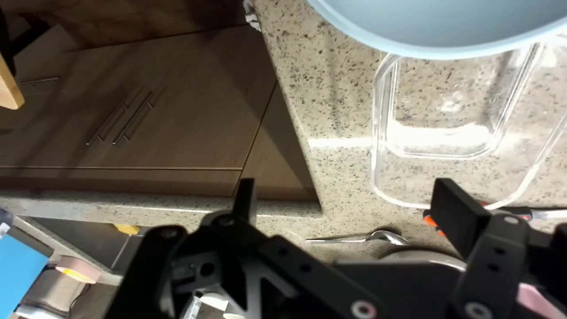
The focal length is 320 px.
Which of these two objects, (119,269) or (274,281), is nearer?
(274,281)

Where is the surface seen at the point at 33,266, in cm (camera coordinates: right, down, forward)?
(-85.8, 36.4, 110.9)

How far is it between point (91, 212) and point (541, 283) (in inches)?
33.24

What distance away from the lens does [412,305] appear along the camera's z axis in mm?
81

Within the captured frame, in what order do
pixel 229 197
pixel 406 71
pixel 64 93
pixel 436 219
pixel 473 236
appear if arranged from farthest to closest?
pixel 64 93 > pixel 229 197 > pixel 406 71 > pixel 436 219 > pixel 473 236

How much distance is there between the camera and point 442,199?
14.9 cm

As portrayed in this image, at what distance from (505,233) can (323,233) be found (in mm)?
452

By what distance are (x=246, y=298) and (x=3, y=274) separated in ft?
4.338

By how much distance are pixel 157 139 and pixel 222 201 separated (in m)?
0.329

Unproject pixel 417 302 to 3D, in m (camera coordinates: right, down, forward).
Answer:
(0.033, 0.036, 0.082)

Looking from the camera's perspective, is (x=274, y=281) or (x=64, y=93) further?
(x=64, y=93)

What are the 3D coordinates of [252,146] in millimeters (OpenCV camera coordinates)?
(-71, -29, 698)

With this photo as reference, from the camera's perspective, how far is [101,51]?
1.303m

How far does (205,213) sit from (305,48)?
415 mm

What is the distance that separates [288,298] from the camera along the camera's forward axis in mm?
82

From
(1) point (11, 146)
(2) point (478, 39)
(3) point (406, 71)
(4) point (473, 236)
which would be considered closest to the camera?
(4) point (473, 236)

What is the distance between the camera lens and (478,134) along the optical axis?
0.317 m

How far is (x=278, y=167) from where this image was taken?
0.631 meters

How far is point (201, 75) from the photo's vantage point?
3.132 ft

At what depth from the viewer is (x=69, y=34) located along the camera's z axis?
1.282 meters

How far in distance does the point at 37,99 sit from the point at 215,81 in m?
0.731

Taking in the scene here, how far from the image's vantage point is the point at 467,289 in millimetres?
75
